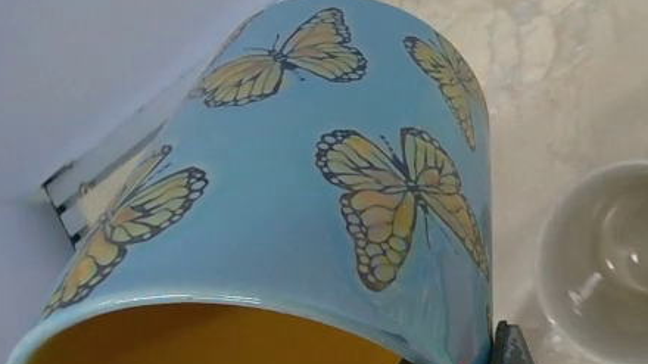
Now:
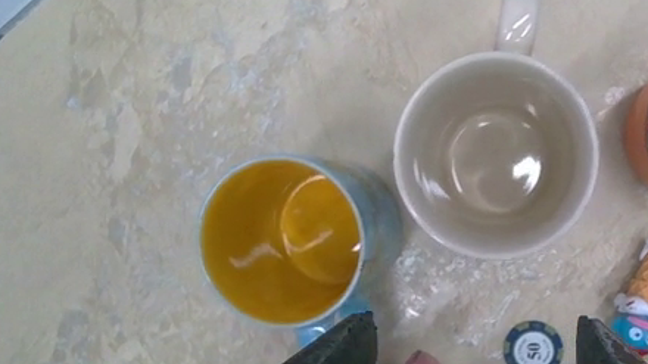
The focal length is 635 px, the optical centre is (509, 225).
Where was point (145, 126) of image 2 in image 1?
hidden
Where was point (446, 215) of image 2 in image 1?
[597, 336]
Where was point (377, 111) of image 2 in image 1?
[553, 185]
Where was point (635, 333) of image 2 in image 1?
out of view
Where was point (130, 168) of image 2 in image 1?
hidden
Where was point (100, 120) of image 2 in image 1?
hidden
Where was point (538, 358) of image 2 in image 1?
out of view
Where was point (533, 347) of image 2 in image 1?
out of view
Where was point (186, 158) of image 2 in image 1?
hidden
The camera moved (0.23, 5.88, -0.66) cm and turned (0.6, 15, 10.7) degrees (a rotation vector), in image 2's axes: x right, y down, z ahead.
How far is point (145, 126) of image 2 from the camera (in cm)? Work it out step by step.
Same point in image 1: hidden, so can't triangulate
Estimated depth ~ 41.9 cm
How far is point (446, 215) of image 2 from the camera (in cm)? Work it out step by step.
Same point in image 1: (597, 336)
Lens distortion: small
Without the rotation = (597, 336) rotated by (-0.6, -15, -10.7) degrees = (450, 339)
Disparity in y = 339 - 215 = 124 px
Pixels from centre = 339 - 225 = 114 px
Depth = (focal length * move down - pixels from centre * move ahead) / disparity = (635 * 5.88 - 114 * (-0.66)) / 124 = (3733.8 - (-75.24)) / 124 = 3809.04 / 124 = 30.7 cm
